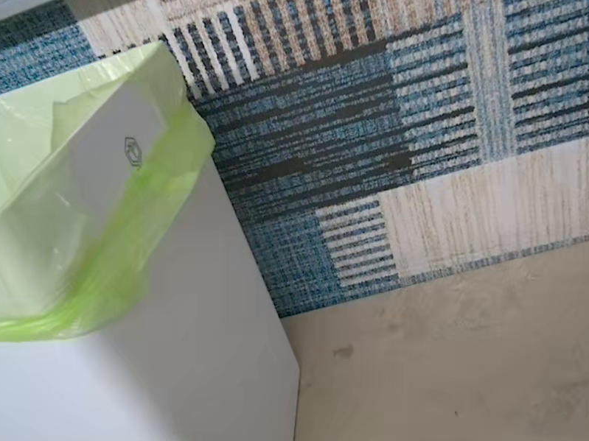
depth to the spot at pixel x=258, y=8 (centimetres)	44
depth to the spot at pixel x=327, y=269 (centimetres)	57
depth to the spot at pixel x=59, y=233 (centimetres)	21
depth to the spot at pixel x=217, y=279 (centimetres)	35
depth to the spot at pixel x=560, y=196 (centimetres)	50
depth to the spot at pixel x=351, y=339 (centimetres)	51
